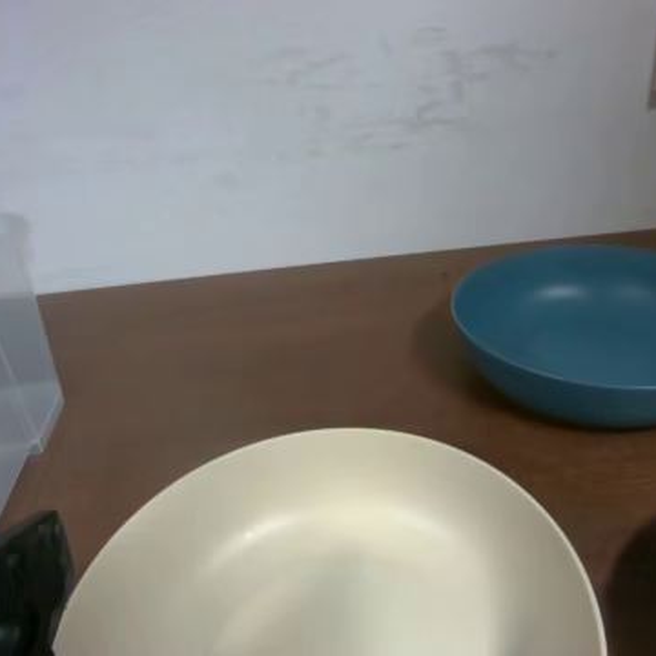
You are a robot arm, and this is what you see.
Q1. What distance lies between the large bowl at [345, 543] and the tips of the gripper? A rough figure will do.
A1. Around 0.21 m, I'd say.

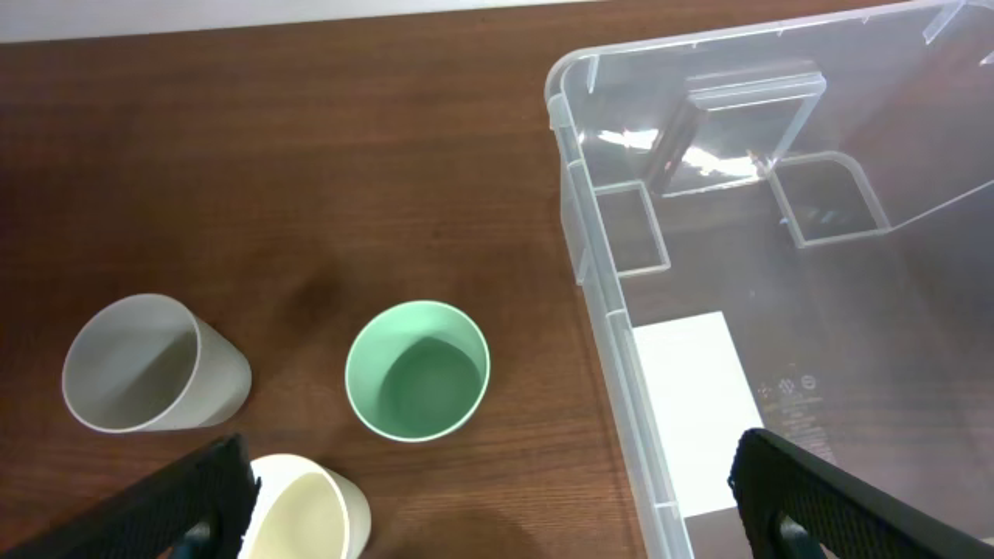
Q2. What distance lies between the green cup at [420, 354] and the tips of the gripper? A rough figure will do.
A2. Around 0.26 m, I'd say.

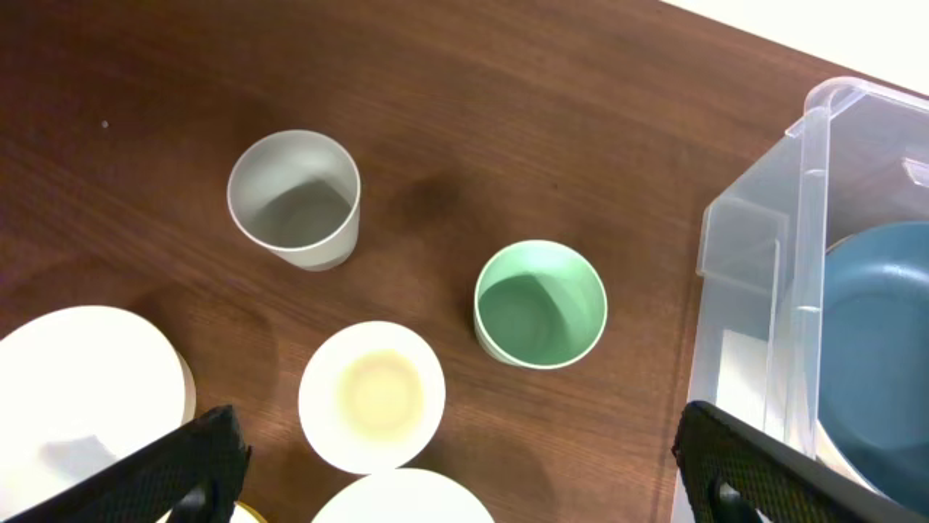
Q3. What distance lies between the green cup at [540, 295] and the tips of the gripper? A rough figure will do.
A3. Around 0.26 m, I'd say.

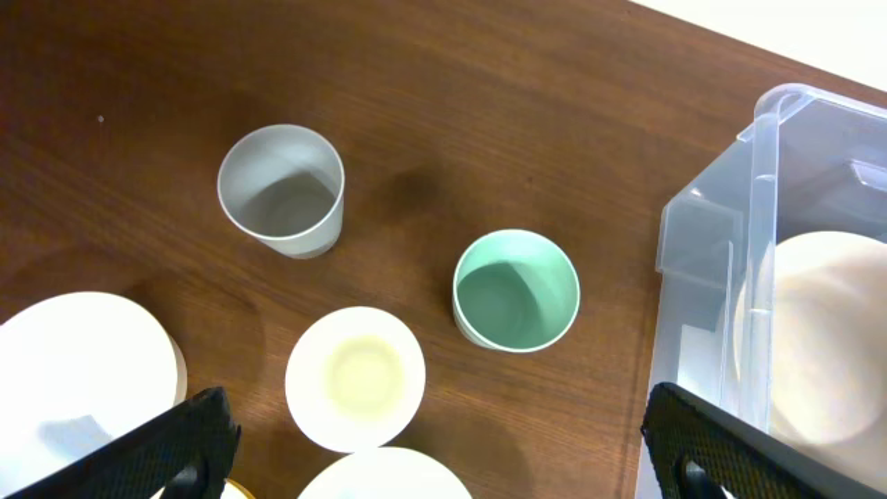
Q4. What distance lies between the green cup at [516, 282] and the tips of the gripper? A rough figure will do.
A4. Around 0.26 m, I'd say.

